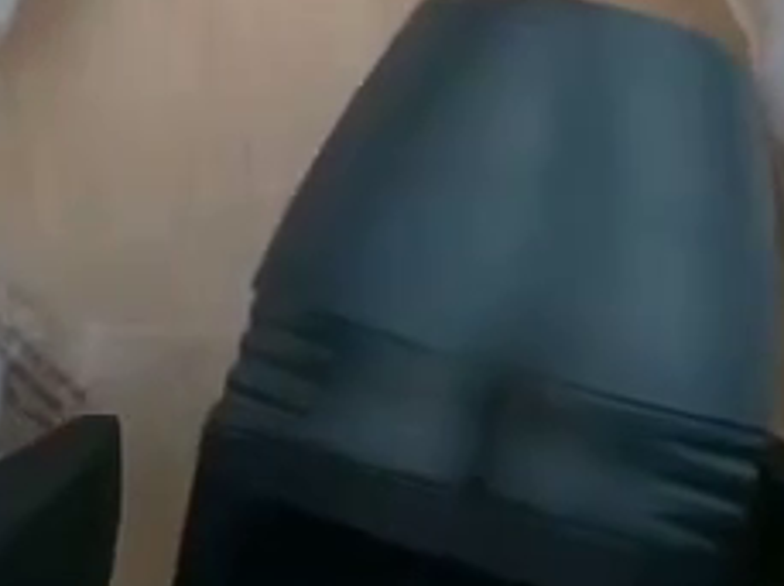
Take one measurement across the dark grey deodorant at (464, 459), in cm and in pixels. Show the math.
Actual size ~ 4.4 cm
Edge pixels: (214, 410), (751, 517)
Apparent size = sqrt((751 - 214)**2 + (517 - 410)**2) = 548 px
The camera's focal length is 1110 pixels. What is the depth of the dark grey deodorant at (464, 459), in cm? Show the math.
Depth = focal length * actual size / apparent size = 1110 * 4.4 / 548 = 8.9 cm
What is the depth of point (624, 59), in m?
0.09
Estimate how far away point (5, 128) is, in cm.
12.8
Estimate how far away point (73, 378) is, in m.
0.12
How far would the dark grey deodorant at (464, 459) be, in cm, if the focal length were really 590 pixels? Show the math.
Depth = focal length * actual size / apparent size = 590 * 4.4 / 548 = 4.7 cm
